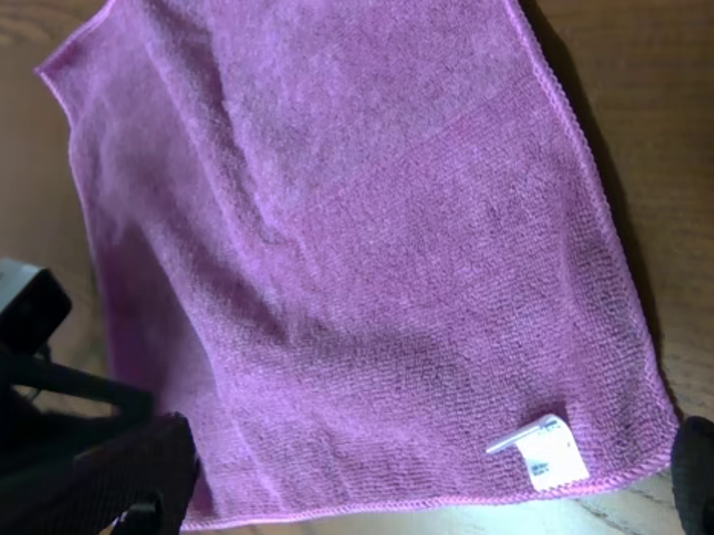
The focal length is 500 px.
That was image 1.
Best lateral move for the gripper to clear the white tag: left.
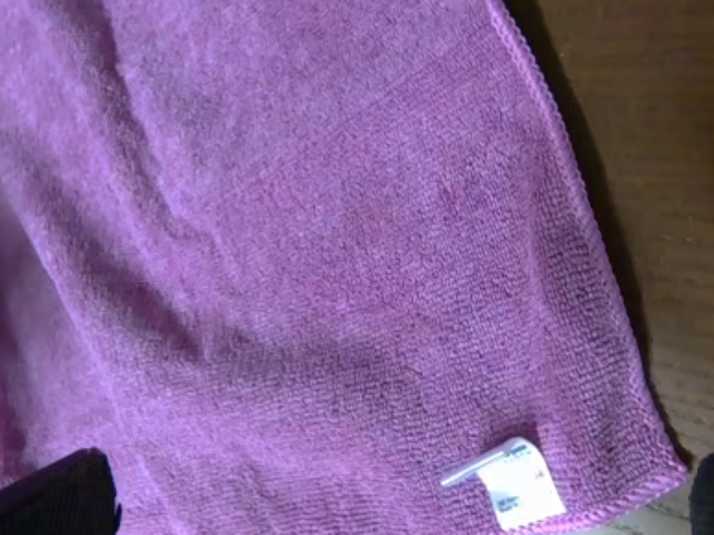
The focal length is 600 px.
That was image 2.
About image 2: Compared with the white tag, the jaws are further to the left in the image.
